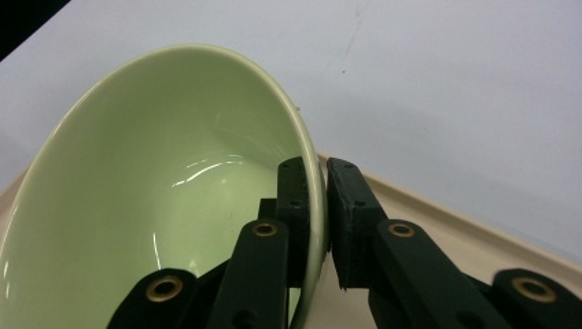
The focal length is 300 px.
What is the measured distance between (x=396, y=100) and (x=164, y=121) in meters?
0.151

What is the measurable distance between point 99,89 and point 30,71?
12.54 inches

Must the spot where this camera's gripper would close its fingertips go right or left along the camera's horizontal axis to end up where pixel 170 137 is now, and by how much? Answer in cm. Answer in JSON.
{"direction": "left", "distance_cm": 5.8}

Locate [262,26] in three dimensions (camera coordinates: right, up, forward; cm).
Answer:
(-2.5, 12.4, 26.8)

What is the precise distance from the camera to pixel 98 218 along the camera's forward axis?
0.115m

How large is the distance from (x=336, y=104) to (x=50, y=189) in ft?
0.548

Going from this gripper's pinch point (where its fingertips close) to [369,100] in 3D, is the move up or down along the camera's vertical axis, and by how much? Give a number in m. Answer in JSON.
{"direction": "up", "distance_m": 0.051}

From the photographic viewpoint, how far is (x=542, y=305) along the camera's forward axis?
5.0cm

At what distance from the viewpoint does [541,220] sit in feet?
0.496

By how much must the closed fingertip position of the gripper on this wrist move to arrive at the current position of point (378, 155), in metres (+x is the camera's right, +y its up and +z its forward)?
(0.046, 0.012, 0.075)

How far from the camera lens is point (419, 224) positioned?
160 mm

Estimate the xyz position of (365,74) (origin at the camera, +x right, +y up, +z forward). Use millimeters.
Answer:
(55, 65, 217)

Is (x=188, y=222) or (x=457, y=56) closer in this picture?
(x=188, y=222)

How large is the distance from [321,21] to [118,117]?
0.660 ft

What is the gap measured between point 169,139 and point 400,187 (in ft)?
0.395

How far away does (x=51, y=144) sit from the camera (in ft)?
0.331

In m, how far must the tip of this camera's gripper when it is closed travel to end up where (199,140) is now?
0.052

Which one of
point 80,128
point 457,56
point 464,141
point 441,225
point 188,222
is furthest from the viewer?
point 457,56

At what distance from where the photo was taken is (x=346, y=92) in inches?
8.43

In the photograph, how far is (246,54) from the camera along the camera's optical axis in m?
0.256

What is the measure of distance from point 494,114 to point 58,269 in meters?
0.230

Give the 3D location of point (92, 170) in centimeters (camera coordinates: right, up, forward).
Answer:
(-7.4, -0.2, 11.0)

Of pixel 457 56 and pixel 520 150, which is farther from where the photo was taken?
pixel 457 56

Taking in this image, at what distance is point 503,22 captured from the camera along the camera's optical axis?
0.211 m

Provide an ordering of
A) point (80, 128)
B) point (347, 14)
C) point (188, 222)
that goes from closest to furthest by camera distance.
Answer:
1. point (80, 128)
2. point (188, 222)
3. point (347, 14)

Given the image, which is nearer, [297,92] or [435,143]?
[435,143]

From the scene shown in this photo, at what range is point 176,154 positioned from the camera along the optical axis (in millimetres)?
128
